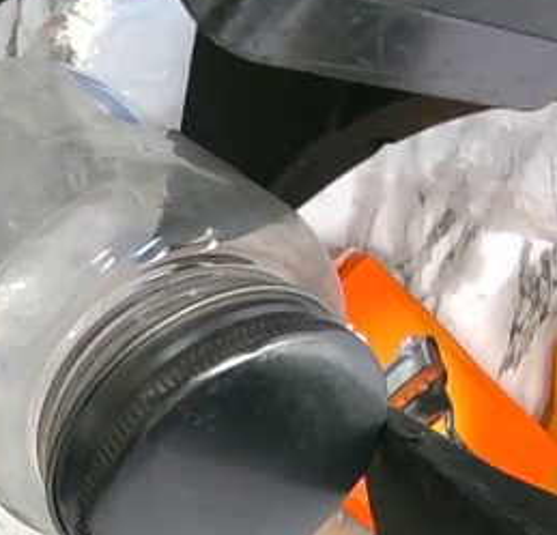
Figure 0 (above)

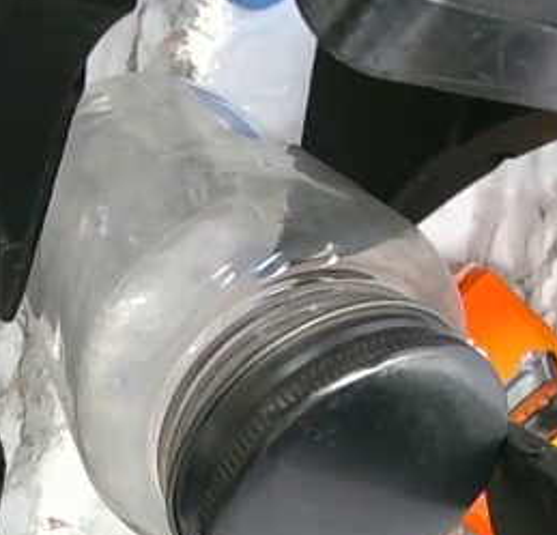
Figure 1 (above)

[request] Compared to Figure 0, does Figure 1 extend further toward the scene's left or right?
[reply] left
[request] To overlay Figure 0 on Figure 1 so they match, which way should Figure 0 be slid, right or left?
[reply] right
